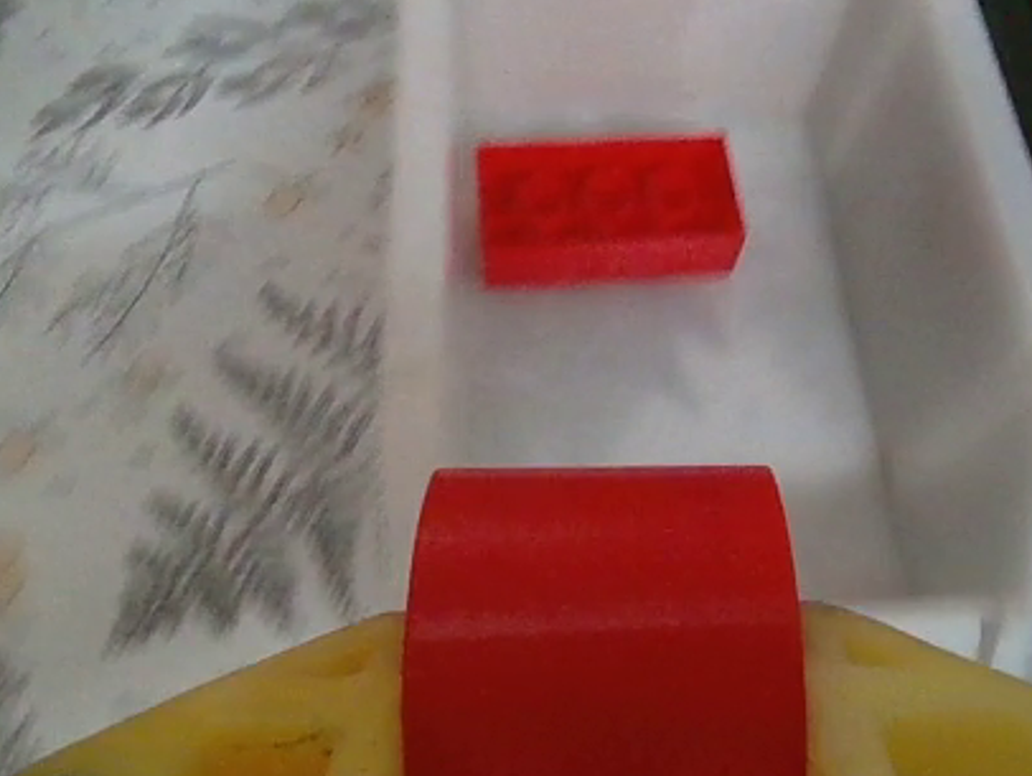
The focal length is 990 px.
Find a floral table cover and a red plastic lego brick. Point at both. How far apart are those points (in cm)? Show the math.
Floral table cover: pixel (69, 497), depth: about 22.3 cm
Red plastic lego brick: pixel (608, 700), depth: about 7.7 cm
Gap across the image: about 12.0 cm
Depth gap = 22.3 - 7.7 = 14.6 cm
Straight-line distance = sqrt(gap across the image^2 + depth gap^2) = sqrt(12.0^2 + 14.6^2) = 18.9 cm
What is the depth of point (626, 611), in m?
0.079
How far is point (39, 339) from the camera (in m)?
0.240
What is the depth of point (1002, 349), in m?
0.183
